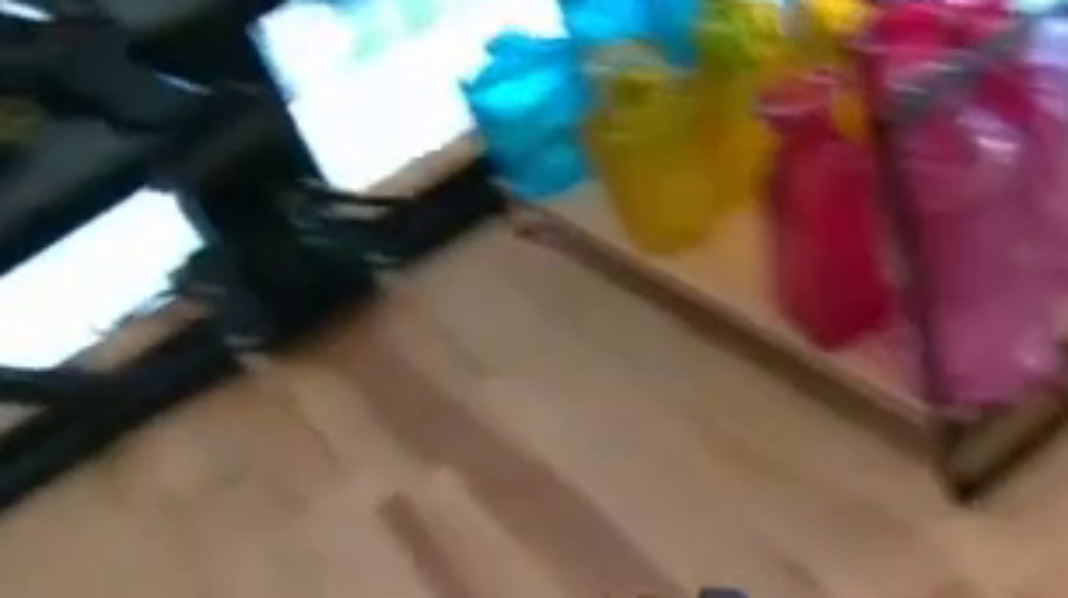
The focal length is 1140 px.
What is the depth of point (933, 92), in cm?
37.7
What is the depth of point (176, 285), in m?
0.88
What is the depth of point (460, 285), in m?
0.75
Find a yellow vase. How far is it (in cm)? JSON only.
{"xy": [642, 127], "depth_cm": 56.7}
